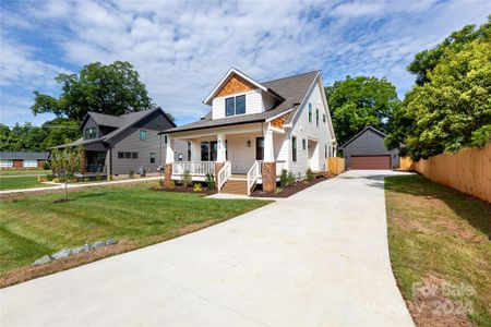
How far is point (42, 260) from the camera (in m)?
4.09
